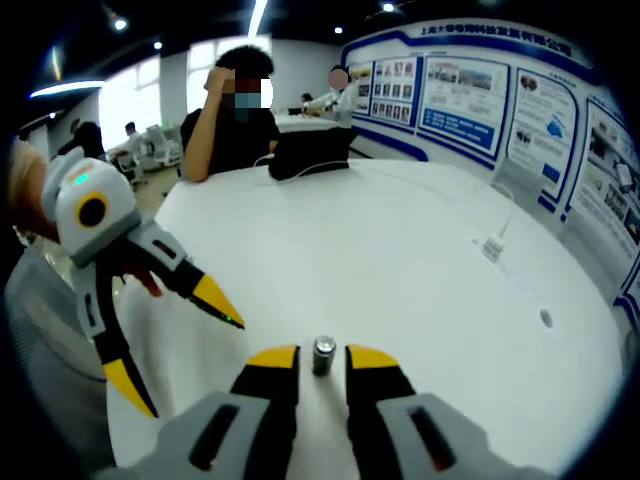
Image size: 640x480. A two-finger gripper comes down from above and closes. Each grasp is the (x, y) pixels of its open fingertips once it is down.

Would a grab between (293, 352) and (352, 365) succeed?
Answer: Yes

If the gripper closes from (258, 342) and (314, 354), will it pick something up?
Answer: No

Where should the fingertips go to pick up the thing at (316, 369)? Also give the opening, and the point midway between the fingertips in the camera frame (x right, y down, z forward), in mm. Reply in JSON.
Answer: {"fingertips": [[299, 356], [345, 363]], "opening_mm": 36, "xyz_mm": [-1, 86, 144]}

